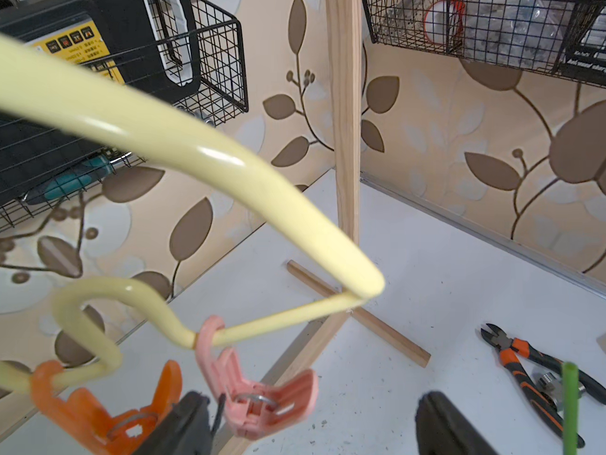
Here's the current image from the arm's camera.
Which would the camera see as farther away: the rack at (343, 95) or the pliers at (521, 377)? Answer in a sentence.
The pliers, it's more distant.

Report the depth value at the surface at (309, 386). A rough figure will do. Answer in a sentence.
The surface at (309, 386) sits about 4 in away.

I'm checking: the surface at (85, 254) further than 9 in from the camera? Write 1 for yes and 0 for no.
1

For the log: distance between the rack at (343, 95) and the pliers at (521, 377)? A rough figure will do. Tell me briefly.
Close to 16 in.

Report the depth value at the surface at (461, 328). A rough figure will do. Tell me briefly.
Around 19 in.

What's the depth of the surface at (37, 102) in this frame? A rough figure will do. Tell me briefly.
2 in.

